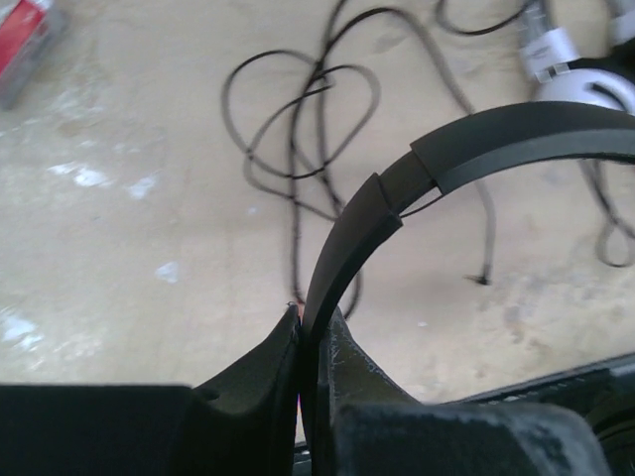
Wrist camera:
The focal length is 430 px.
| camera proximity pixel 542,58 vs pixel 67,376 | pixel 67,376 |
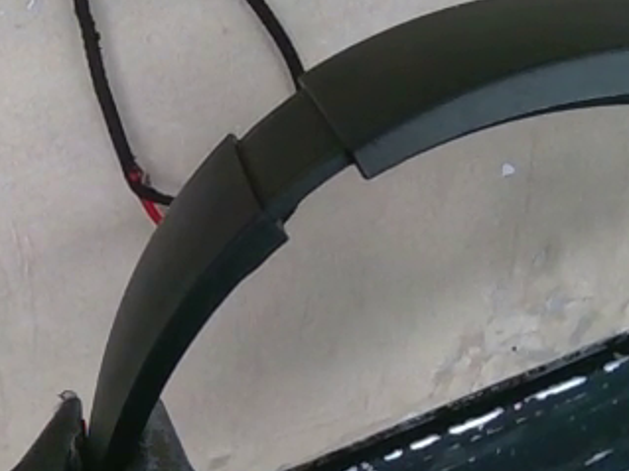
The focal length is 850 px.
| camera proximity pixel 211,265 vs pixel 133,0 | pixel 211,265 |
